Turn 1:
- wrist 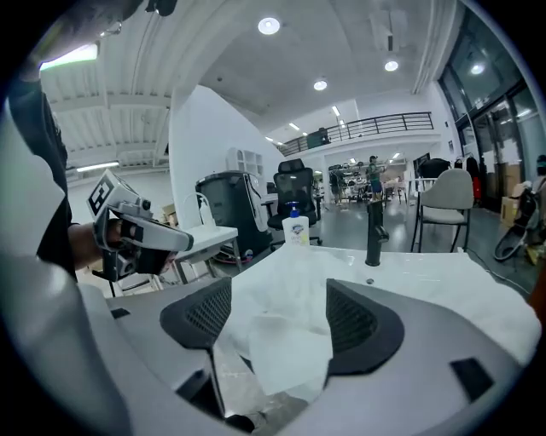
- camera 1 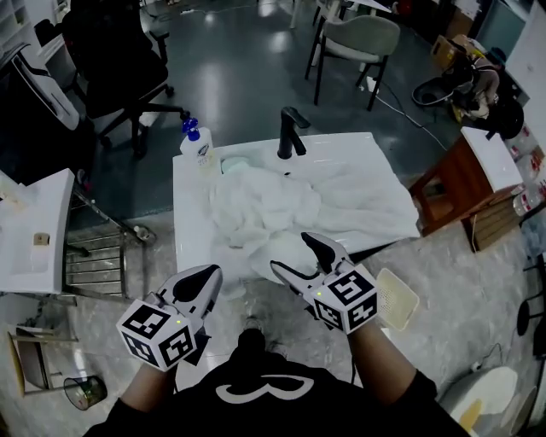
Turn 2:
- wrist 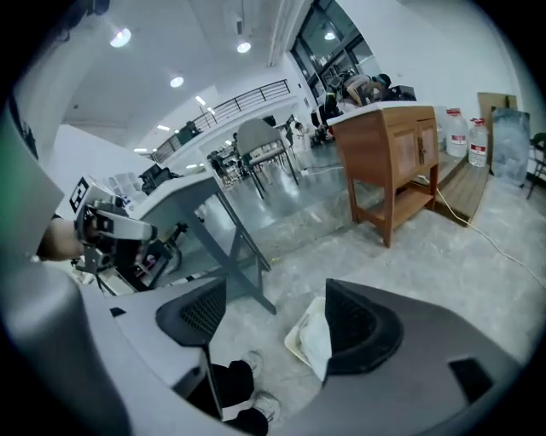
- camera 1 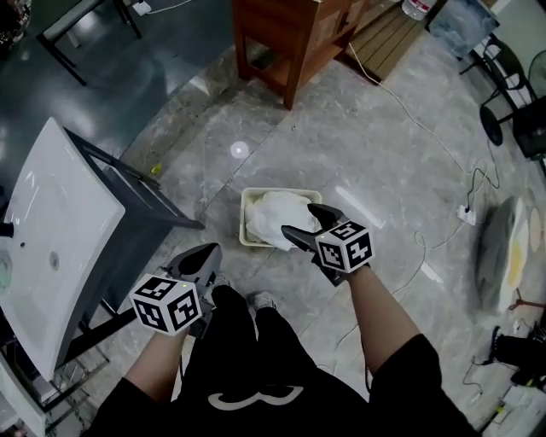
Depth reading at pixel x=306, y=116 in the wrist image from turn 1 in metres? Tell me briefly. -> Pixel x=306, y=116 in the wrist image from turn 1 sits about 5.56 metres away.
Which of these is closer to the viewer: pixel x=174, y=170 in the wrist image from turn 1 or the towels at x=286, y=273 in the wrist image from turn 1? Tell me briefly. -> Looks like the towels at x=286, y=273 in the wrist image from turn 1.
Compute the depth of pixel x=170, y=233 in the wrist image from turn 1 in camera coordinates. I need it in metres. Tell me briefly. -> 0.14 metres or so.
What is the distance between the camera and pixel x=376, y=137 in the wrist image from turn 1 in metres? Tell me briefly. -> Close to 4.06 metres.
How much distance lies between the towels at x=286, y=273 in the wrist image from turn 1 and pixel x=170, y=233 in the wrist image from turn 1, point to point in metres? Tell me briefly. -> They're about 0.31 metres apart.
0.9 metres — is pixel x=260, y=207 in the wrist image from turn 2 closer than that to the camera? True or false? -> false
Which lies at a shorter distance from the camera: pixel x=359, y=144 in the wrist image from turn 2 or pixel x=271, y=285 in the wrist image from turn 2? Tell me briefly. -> Going with pixel x=359, y=144 in the wrist image from turn 2.
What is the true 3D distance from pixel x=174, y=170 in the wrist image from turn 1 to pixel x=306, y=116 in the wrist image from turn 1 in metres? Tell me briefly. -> Around 6.96 metres, point to point.
